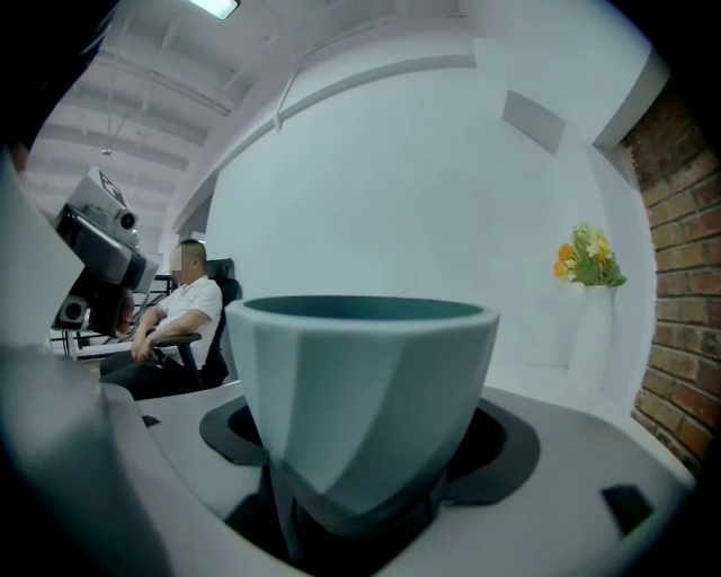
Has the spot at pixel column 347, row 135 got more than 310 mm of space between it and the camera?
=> yes
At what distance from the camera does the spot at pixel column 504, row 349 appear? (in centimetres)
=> 39.4
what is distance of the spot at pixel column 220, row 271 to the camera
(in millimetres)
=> 936
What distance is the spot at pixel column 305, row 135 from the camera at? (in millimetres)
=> 724
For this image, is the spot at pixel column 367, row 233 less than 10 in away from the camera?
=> no
